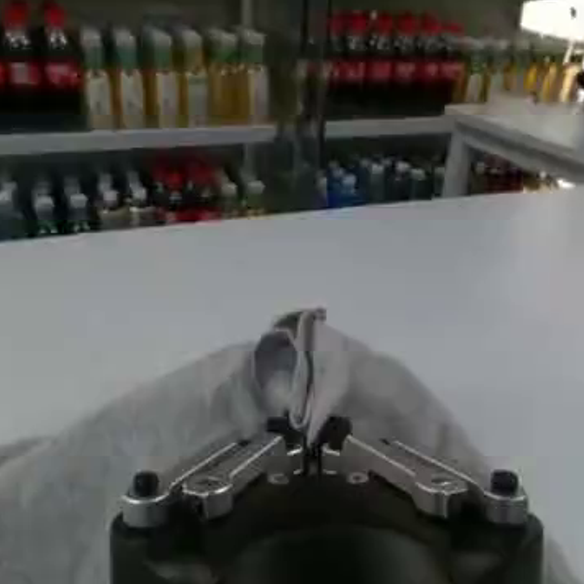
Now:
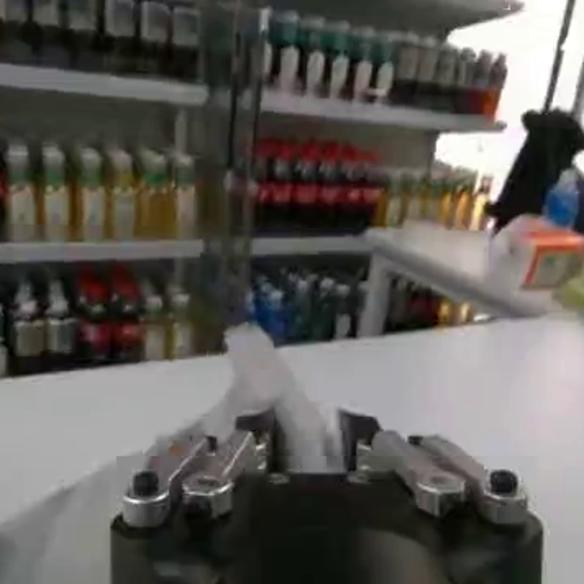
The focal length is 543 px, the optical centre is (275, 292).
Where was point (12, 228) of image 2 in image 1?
[90, 116]
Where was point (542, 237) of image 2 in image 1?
out of view
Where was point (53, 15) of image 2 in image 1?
out of view
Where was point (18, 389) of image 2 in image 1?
[135, 238]
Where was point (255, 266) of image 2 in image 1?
[328, 151]
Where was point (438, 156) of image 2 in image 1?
[525, 24]
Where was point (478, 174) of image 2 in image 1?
[569, 42]
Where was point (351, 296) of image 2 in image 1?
[427, 180]
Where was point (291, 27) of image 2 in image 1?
out of view
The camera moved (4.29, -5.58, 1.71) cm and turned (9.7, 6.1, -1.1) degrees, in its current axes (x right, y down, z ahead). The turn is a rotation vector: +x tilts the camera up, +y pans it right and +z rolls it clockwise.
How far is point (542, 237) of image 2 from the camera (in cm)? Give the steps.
In image 1: out of view, so can't triangulate
Depth by eye ≈ 102.0 cm
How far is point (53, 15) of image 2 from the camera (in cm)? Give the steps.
In image 1: out of view, so can't triangulate
Depth by eye ≈ 109.9 cm
